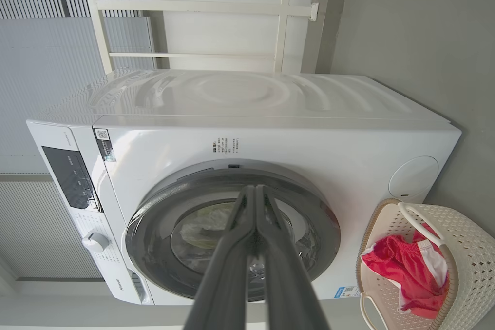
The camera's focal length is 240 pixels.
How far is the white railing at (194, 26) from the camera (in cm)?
107.6
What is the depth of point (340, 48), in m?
1.022
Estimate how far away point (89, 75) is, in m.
1.216
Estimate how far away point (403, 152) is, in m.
0.463
